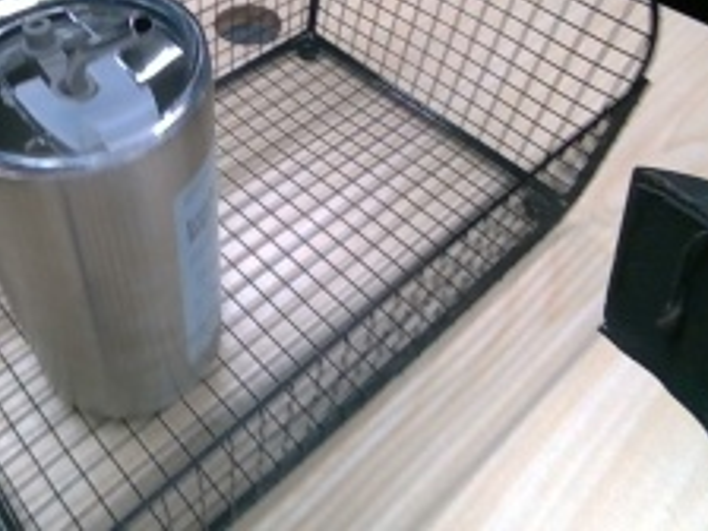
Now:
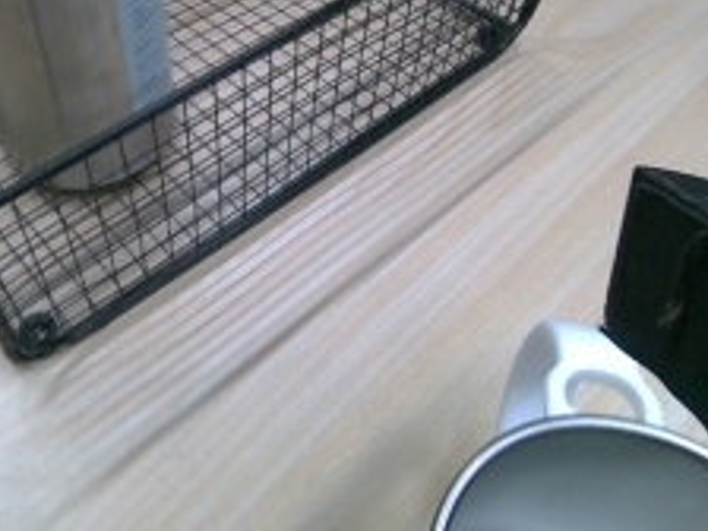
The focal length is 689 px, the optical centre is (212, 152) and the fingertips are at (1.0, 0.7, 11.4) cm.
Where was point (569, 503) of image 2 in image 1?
out of view
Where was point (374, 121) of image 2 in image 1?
[425, 321]
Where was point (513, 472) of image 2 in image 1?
out of view
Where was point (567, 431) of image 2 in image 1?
out of view
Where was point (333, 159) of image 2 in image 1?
[385, 371]
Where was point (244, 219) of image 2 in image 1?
[299, 449]
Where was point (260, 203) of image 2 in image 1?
[315, 429]
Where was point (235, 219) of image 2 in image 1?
[290, 450]
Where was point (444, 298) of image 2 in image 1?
out of view
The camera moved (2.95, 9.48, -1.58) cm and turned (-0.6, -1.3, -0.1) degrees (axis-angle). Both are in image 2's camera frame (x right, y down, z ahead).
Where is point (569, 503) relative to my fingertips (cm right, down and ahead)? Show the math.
Same point in image 1: out of view, so can't triangulate
Depth: about 15.9 cm
Right of the camera = (x - centre x) * depth / focal length = (569 - 212) * 15.9 / 689 = 8.2 cm
Down from the camera = (y - centre y) * depth / focal length = (503 - 152) * 15.9 / 689 = 8.1 cm
Offset = (right, down, depth) - fingertips = (8.2, 8.1, 15.9) - (1.0, 0.7, 11.4) = (7.2, 7.4, 4.5) cm
Between the fingers? no
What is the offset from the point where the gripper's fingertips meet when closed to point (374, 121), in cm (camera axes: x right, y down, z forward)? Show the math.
Same point in image 1: (425, 321)
Lens distortion: small
Without the rotation = (425, 321) rotated by (0.6, 1.3, 0.1) degrees = (441, 315)
Parallax in y = 315 - 121 = 194 px
Pixels from centre = 315 - 152 = 163 px
Depth = (focal length * move down - pixels from centre * move ahead) / parallax = (689 * 9.48 - 163 * (-1.58)) / 194 = (6531.72 - (-257.54)) / 194 = 6789.26 / 194 = 35.0 cm
Right of the camera = (x - centre x) * depth / focal length = (374 - 212) * 35.0 / 689 = 8.2 cm
Down from the camera = (y - centre y) * depth / focal length = (121 - 152) * 35.0 / 689 = -1.6 cm
Offset = (right, down, depth) - fingertips = (8.2, -1.6, 35.0) - (1.0, 0.7, 11.4) = (7.2, -2.3, 23.6) cm
Between the fingers? no
